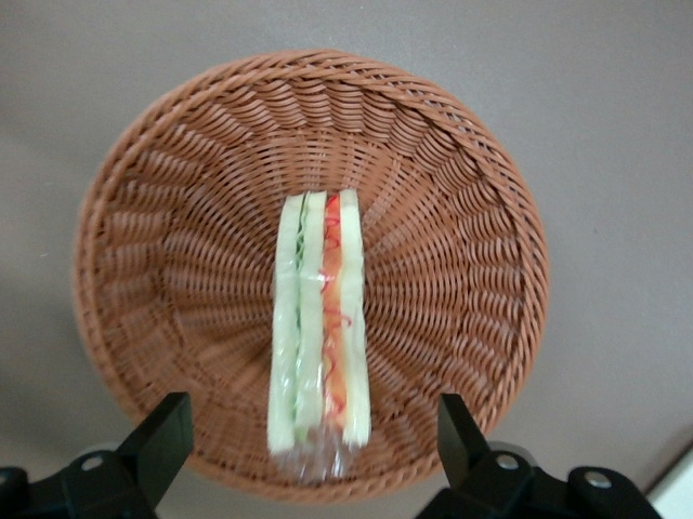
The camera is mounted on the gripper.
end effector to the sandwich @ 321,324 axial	6.2 cm
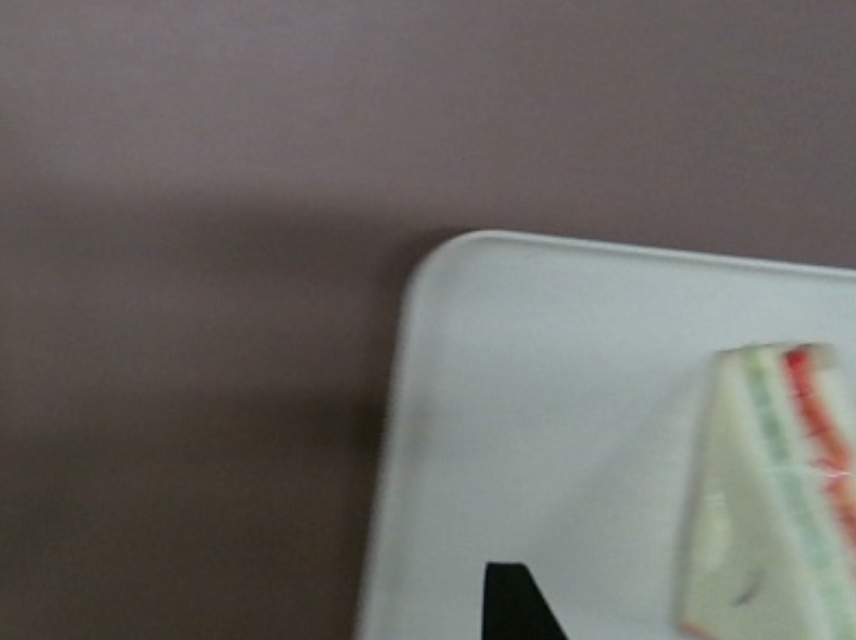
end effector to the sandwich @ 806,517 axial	16.5 cm
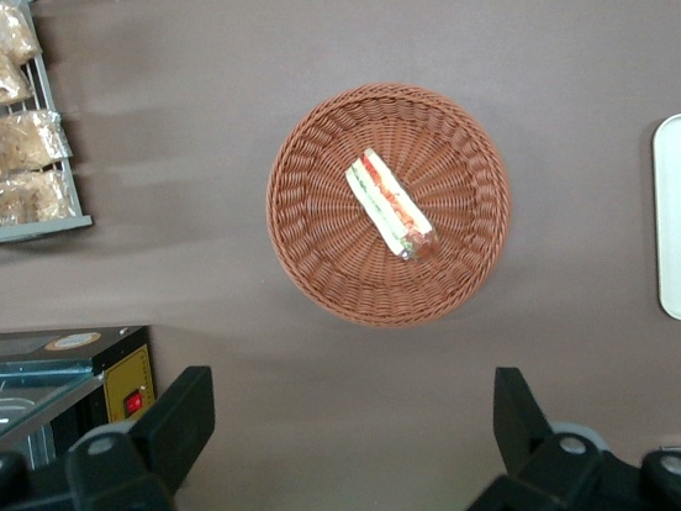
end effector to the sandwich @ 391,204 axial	39.0 cm
